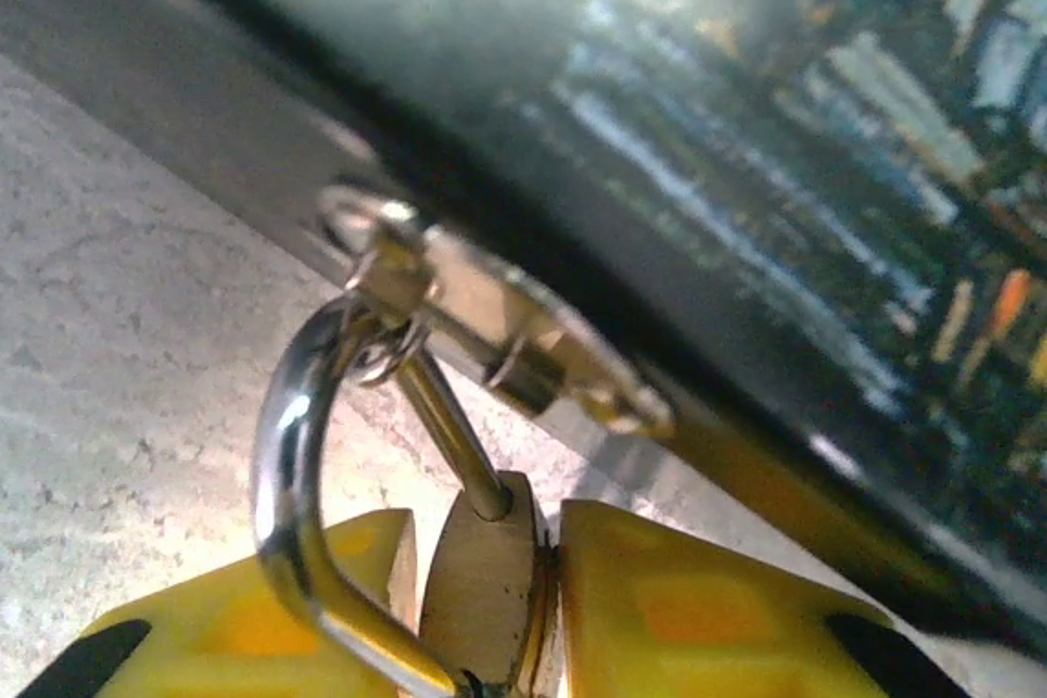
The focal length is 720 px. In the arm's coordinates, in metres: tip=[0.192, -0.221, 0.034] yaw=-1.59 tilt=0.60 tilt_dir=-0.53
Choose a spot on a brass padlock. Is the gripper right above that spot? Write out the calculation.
Brass padlock: pixel (504, 559)
Spot straight below the gripper: (480, 546)
Gap right in the image ≈ 0.002 m
Gap up in the image ≈ -0.001 m
Image right, in the arm's axes = (cos(yaw), sin(yaw)) = (cos(-1.59), sin(-1.59)) = (-0.019, -1.000)
Image up, in the arm's axes = (-sin(yaw), cos(yaw)) = (1.000, -0.019)
Move = gap right · image right + gap up · image up = 0.002 · (-0.019, -1.000) + (-0.001) · (1.000, -0.019) = (-0.001, -0.002) m
Target = tip + move = (0.192, -0.221) + (-0.001, -0.002) = (0.191, -0.223) m
Length of the move = √((-0.001)² + (-0.002)²) = 0.002 m
Lined up (within 0.02 m)? 0.002 < 0.02, so yes
